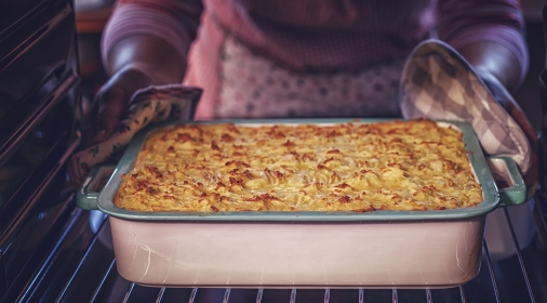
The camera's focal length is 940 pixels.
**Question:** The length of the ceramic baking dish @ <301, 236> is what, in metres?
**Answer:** ~0.336 m.

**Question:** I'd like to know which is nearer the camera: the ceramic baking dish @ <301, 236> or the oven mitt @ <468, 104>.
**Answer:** The ceramic baking dish.

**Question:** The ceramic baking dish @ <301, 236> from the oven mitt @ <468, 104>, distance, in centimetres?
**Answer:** ~27.8 cm.

